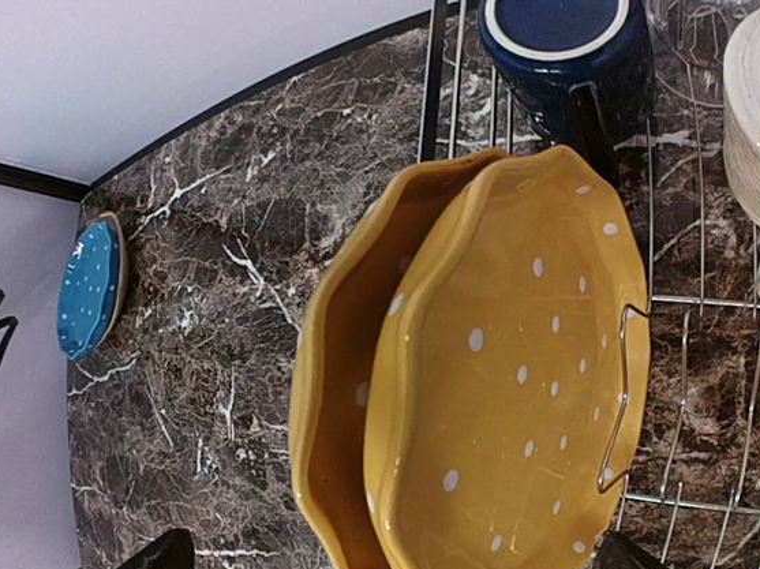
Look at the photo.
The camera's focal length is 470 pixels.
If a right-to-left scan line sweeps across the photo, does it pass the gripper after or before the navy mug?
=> after
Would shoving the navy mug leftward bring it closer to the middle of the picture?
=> yes
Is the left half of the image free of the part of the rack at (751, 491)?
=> yes
